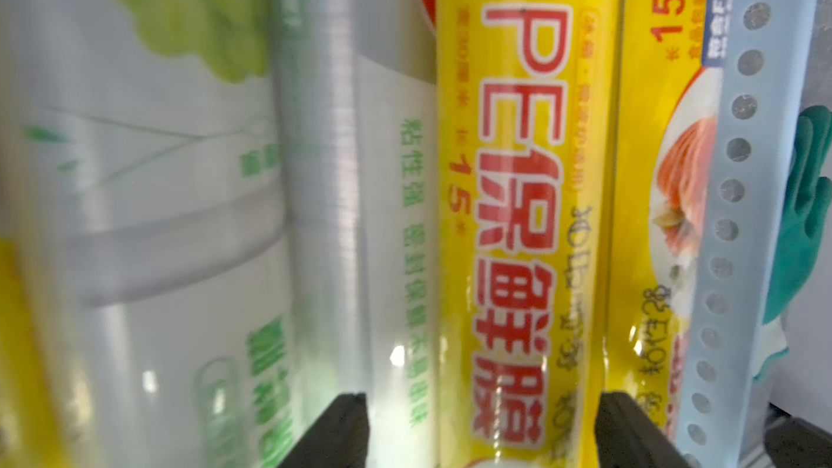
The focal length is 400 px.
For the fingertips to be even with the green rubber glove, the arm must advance 223 mm.
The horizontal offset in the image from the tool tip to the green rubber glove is 276 mm right.
